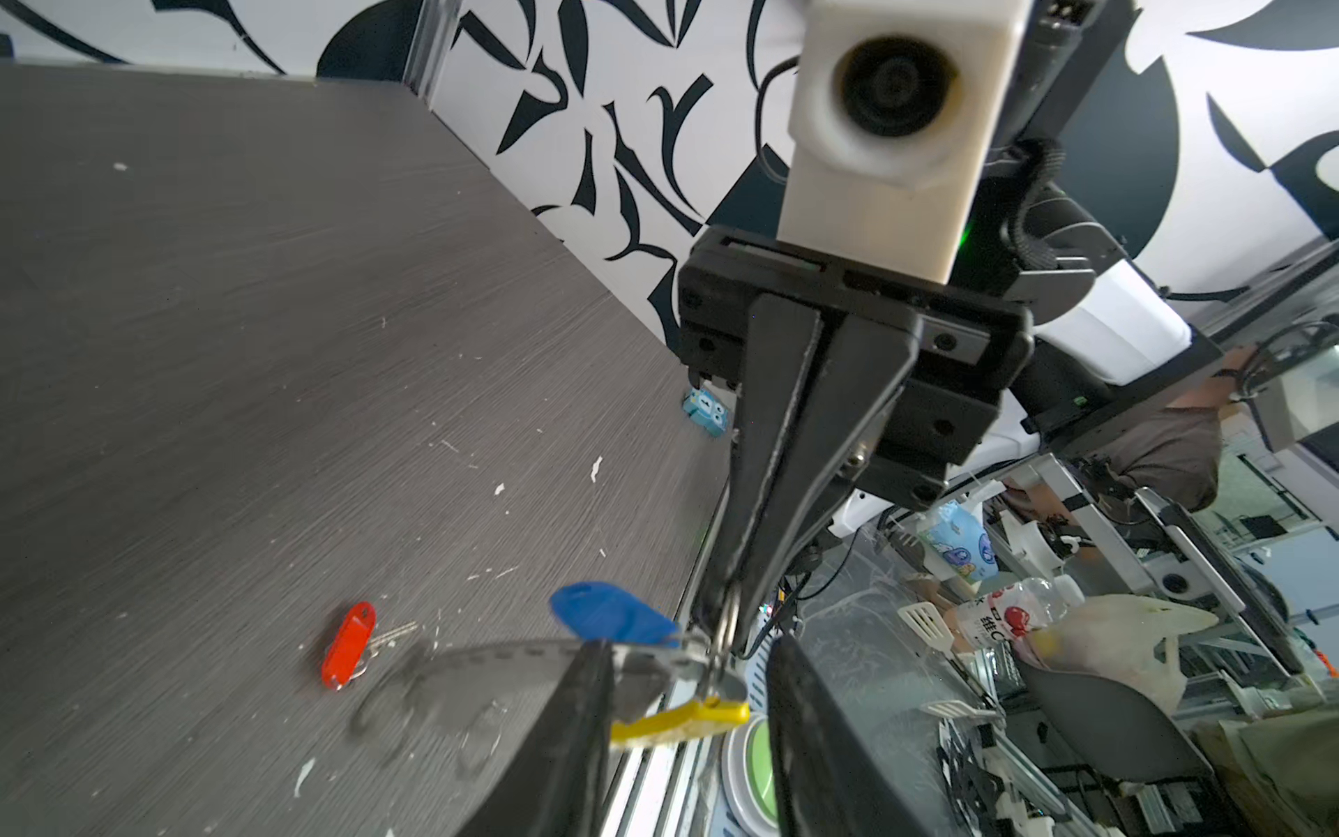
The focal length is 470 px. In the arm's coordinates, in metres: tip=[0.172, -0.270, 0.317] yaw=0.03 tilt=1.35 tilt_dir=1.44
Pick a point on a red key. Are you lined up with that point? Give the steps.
Red key: at (347, 644)
Where the gripper would land if lowered vertically: below the image
Gap right in the image ≈ -0.051 m
Gap up in the image ≈ 0.088 m
Image right, in the arm's axes = (cos(yaw), sin(yaw)) = (cos(0.03), sin(0.03)) = (1.000, 0.030)
Image up, in the arm's axes = (-sin(yaw), cos(yaw)) = (-0.030, 1.000)
Move = gap right * image right + gap up * image up = -0.051 * (1.000, 0.030) + 0.088 * (-0.030, 1.000) = (-0.054, 0.086) m
Goal = tip + move = (0.172, -0.270) + (-0.054, 0.086) = (0.118, -0.184) m
Length of the move = sqrt((-0.054)^2 + 0.086^2) = 0.102 m
Lined up (within 0.02 m)? 0.102 >= 0.02, so no
